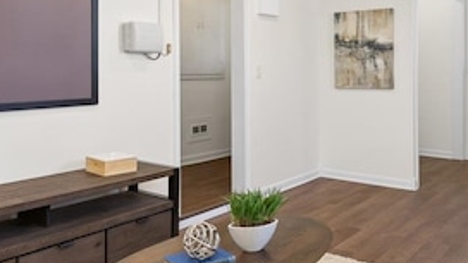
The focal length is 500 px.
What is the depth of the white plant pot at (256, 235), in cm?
197.2
